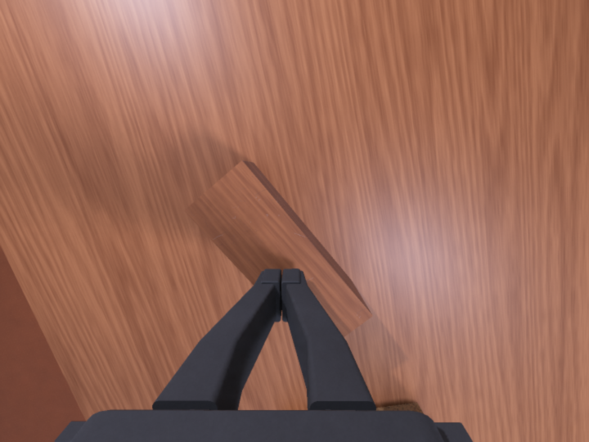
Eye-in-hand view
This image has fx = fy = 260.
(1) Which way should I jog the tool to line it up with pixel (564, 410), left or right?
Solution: Easy: right.
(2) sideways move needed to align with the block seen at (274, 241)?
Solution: My estimate is 0.5 centimeters to the left.
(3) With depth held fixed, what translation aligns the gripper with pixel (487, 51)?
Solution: 15.0 centimeters to the right and 15.3 centimeters up should do it.
